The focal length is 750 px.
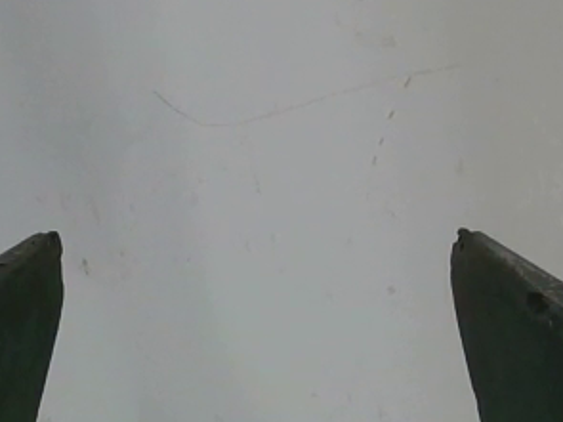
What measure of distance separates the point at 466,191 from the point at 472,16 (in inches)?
3.75

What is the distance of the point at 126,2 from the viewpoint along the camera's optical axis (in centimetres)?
40.1

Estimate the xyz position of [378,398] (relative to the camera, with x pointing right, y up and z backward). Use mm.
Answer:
(54, -104, -425)

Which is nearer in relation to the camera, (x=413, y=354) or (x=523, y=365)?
(x=523, y=365)

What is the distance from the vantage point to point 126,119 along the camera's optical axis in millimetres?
409

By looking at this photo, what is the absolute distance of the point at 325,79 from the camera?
404 millimetres

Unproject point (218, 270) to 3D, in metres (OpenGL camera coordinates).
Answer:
(-0.035, -0.032, -0.418)

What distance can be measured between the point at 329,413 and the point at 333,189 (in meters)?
0.126

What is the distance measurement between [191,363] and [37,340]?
0.980 ft

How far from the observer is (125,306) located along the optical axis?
422 millimetres

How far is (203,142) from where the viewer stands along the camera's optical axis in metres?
0.409

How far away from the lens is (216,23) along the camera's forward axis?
1.316ft

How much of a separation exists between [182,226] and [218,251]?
0.024m

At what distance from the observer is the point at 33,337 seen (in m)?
0.131

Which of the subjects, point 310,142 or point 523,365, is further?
point 310,142

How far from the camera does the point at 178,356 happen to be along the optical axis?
424 millimetres

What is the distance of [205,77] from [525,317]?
31.9 cm

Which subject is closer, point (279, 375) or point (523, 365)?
point (523, 365)

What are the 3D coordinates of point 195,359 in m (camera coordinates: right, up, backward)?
(-0.048, -0.083, -0.425)

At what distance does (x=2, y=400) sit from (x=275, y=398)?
0.321 metres

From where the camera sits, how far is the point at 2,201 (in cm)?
41.6
